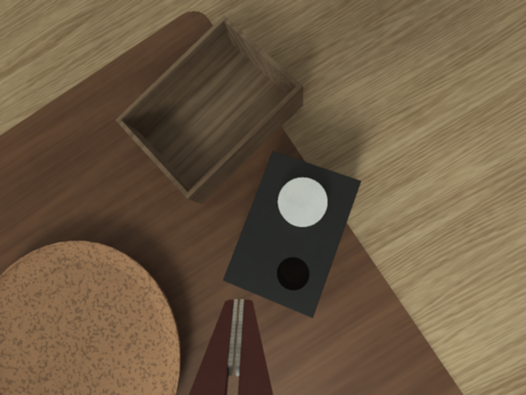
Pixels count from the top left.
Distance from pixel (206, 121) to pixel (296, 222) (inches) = 4.9
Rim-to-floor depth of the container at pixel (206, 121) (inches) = 1.2
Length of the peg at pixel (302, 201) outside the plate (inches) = 0.3
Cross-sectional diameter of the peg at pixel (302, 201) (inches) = 1.2
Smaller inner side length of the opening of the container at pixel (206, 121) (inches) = 3.1
